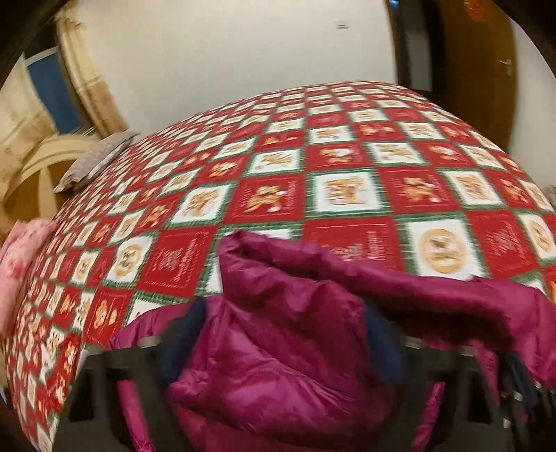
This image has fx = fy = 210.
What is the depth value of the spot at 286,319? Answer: 12.2 cm
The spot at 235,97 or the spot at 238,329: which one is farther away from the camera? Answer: The spot at 235,97
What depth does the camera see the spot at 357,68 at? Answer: 129.8 cm
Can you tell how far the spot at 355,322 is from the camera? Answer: 9.7 cm
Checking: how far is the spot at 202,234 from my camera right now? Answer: 24.0 cm
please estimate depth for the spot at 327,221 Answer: 21.2 cm
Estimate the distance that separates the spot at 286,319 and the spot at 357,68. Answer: 202.1 cm
